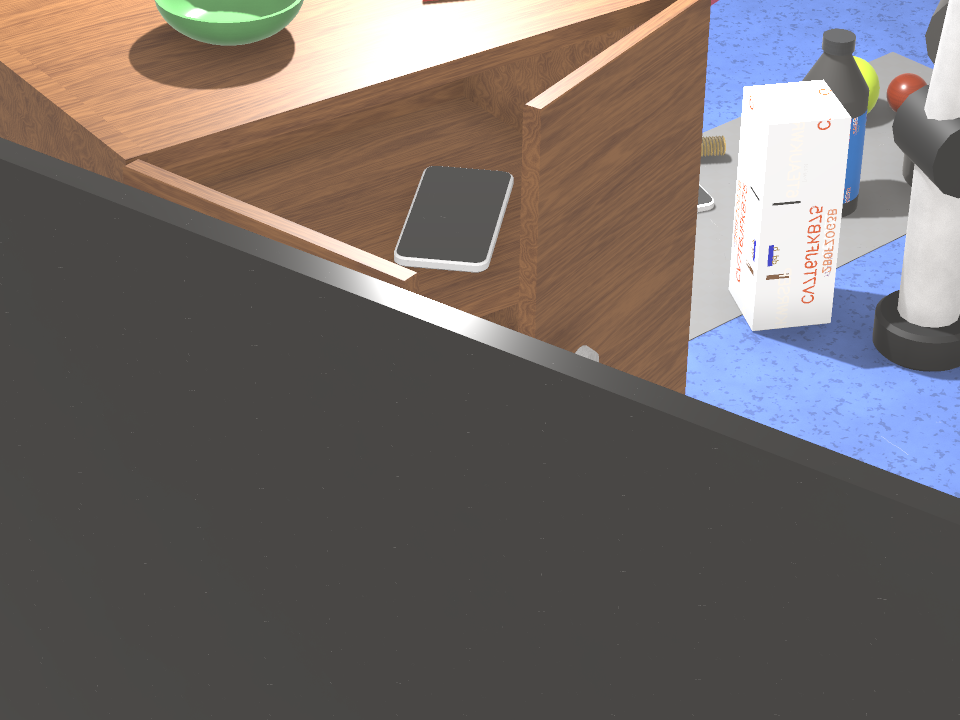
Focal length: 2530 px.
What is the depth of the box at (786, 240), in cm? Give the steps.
Physical size ≈ 21.4 cm
Edges: (780, 327), (798, 82)
Size in pixels = √((798 − 780)² + (327 − 82)²) = 246 px
Distance from the camera = focal length × physical size / size in pixels = 2530 × 21.4 / 246 = 220.1 cm
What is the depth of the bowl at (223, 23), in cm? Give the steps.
Physical size ≈ 8.2 cm
Edges: (167, 23), (289, 23)
Size in pixels = 289 − 167 = 122 px
Distance from the camera = focal length × physical size / size in pixels = 2530 × 8.2 / 122 = 170.0 cm
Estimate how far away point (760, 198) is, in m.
2.129
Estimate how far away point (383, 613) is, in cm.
149.0
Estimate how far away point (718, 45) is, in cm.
268.0
